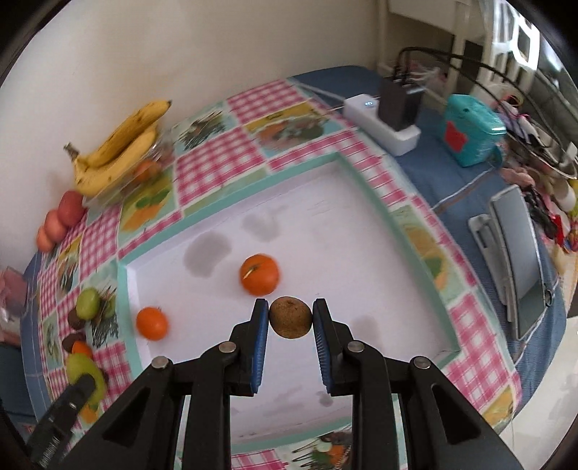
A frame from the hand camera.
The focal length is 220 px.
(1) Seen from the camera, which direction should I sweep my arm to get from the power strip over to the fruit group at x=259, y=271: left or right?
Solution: left
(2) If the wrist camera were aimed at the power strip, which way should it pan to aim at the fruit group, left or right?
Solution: left
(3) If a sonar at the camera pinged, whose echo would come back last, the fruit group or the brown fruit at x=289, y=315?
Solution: the fruit group
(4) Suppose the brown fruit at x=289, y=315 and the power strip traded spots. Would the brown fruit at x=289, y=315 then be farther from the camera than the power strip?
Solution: yes
